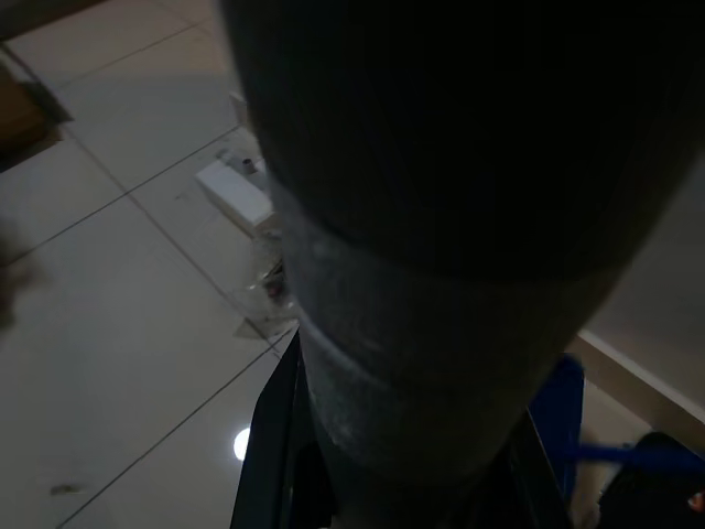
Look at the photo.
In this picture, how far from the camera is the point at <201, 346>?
From where the picture was taken, the point at <201, 346> is about 82.4 cm away.
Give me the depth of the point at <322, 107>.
From where the picture was taken, the point at <322, 107> is about 4.0 cm away.
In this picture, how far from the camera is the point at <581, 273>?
The distance from the camera to the point at <581, 273> comes out to 4.4 cm.
